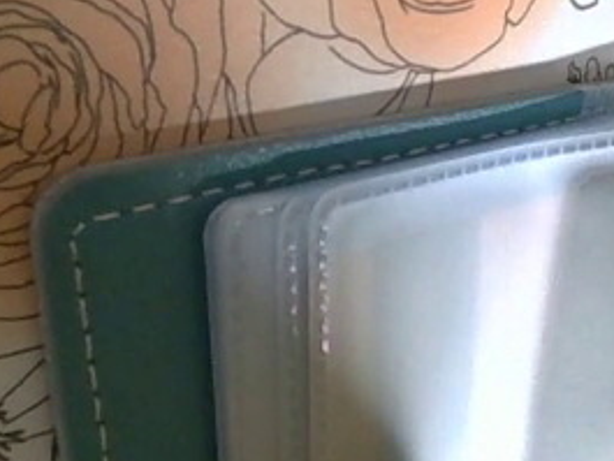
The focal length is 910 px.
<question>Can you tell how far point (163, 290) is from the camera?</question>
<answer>It's roughly 3.1 inches from the lens.</answer>
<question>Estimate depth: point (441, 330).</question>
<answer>I'd estimate 3.5 inches.</answer>
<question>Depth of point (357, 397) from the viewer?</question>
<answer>Close to 3.4 inches.</answer>
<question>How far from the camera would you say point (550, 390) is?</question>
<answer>Roughly 3.9 inches.</answer>
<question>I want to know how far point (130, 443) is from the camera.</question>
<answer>Roughly 3.2 inches.</answer>
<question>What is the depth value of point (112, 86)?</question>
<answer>Close to 2.8 inches.</answer>
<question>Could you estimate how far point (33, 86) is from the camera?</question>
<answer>The camera is 2.7 inches from point (33, 86).</answer>
